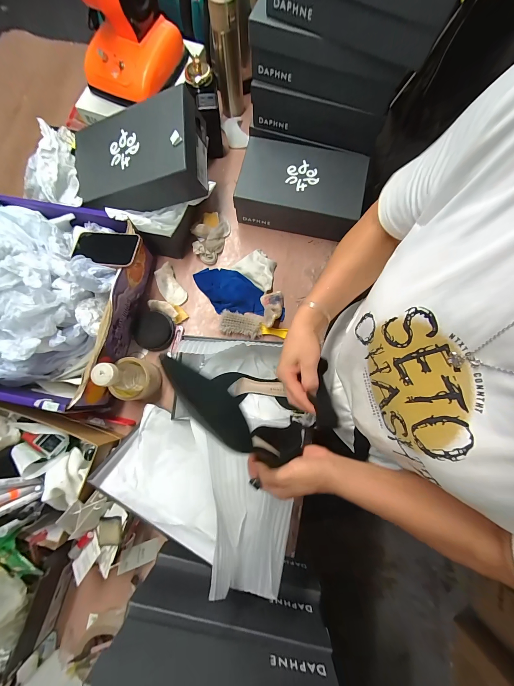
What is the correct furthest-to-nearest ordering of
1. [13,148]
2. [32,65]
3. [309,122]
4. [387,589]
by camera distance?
1. [387,589]
2. [13,148]
3. [32,65]
4. [309,122]

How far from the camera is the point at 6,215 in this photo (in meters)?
0.529

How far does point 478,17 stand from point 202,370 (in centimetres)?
97.4

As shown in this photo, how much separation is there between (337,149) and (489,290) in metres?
0.620

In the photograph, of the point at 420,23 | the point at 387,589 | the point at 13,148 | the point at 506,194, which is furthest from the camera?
the point at 387,589

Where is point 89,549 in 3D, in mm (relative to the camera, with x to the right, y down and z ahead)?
(-319, 392, 504)

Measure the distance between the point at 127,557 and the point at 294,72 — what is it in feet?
3.358

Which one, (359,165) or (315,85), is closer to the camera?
(315,85)

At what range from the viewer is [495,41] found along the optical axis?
62.2 cm

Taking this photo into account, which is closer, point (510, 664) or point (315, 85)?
point (315, 85)

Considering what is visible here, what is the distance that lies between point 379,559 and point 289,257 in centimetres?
132.5

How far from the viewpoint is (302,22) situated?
468 millimetres

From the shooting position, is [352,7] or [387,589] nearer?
[352,7]

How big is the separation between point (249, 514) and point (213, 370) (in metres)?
0.285

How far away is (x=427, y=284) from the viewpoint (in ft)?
0.741

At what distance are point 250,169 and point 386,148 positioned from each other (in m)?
0.530

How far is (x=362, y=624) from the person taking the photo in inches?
42.89

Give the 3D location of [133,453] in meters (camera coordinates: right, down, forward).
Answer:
(-0.250, 0.223, 0.536)

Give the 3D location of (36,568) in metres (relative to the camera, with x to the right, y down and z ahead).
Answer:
(-0.374, 0.382, 0.450)

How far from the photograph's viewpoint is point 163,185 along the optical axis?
1.832 feet

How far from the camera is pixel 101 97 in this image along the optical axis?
637 millimetres

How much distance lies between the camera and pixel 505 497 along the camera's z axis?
0.641 ft

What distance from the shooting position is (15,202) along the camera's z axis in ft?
1.830
